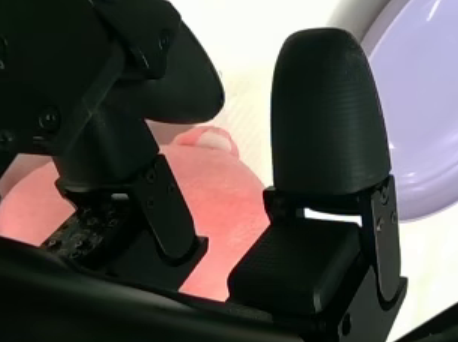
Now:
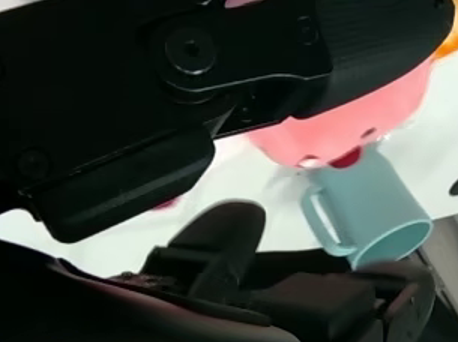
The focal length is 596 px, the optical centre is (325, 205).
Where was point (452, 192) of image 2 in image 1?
out of view
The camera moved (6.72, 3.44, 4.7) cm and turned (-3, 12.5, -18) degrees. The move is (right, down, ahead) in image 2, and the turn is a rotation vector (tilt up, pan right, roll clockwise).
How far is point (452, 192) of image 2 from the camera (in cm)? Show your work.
In image 1: out of view, so can't triangulate
Depth by eye ≈ 72.5 cm
